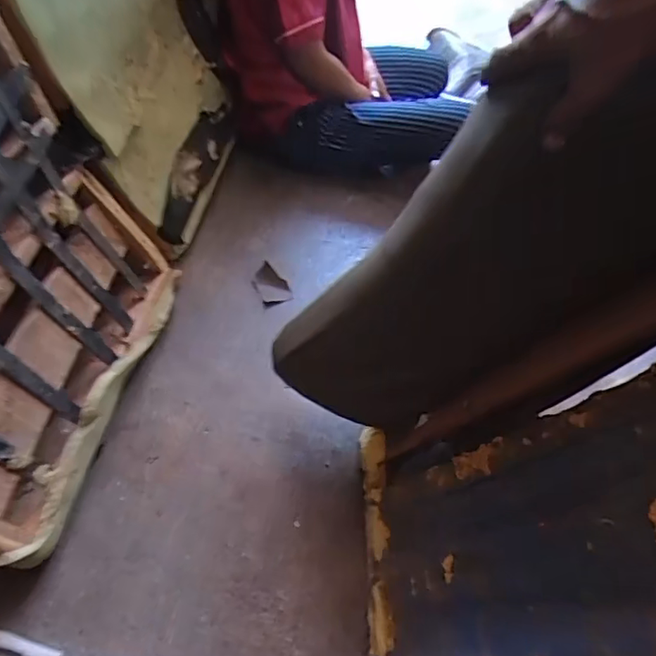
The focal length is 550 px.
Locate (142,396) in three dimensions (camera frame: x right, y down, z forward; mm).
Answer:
(-316, 117, 912)

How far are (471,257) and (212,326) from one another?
1.886 feet

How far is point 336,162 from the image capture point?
1.238 metres

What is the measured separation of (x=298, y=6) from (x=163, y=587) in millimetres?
987

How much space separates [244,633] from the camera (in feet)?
2.426

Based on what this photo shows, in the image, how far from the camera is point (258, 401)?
940mm

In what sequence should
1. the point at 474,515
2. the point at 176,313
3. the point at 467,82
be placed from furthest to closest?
the point at 467,82, the point at 176,313, the point at 474,515

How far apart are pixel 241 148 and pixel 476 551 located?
3.039 feet

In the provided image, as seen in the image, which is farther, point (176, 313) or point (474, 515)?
point (176, 313)

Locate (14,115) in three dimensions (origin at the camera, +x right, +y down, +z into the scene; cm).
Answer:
(-42.1, -28.5, 71.8)

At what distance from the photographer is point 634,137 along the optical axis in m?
0.441

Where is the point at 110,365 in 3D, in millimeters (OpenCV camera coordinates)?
(-363, 63, 889)

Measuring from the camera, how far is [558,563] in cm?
53.4

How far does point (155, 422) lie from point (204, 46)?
2.589 ft

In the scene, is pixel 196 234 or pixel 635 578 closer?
pixel 635 578

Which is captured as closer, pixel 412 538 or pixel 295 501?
pixel 412 538

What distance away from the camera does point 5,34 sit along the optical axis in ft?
2.291

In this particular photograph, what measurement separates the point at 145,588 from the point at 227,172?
82.2 centimetres

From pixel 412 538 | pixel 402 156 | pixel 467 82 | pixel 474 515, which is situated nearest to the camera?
pixel 474 515

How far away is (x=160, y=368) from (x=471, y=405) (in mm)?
527

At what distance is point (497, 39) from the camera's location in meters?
2.299

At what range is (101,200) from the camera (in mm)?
904

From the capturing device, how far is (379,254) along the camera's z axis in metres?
0.616
